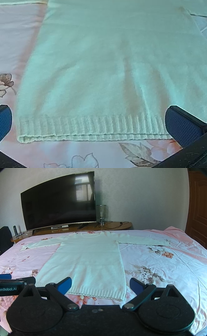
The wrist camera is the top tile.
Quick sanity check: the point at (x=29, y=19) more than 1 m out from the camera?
No.

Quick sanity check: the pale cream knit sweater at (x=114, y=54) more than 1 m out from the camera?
No.

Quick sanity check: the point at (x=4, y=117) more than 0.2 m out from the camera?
No.

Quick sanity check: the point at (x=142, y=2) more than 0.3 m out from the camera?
Yes.

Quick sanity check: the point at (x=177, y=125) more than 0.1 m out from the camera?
Yes.

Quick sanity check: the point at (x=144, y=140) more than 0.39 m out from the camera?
No.

